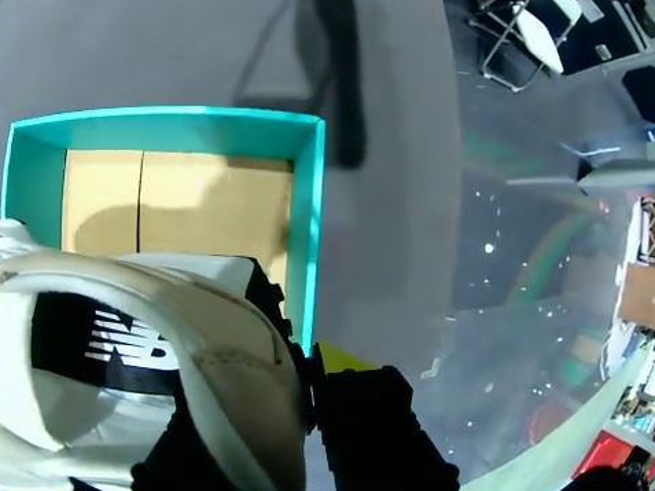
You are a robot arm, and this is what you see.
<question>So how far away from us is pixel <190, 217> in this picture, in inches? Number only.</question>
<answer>14.0</answer>
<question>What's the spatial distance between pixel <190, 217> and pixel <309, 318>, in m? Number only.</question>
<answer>0.214</answer>
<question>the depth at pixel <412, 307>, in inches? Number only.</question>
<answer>18.1</answer>
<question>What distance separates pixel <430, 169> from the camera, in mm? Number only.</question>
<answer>443</answer>
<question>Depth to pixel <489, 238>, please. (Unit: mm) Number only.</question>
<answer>1438</answer>
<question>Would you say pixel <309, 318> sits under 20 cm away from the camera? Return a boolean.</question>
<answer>False</answer>
